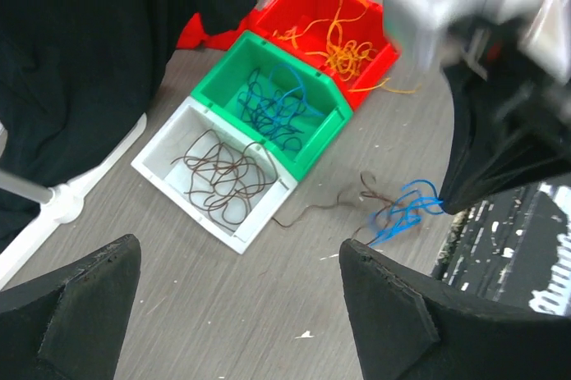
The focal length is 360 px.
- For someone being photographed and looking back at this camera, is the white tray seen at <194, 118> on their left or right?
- Right.
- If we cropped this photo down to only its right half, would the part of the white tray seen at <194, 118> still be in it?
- No.
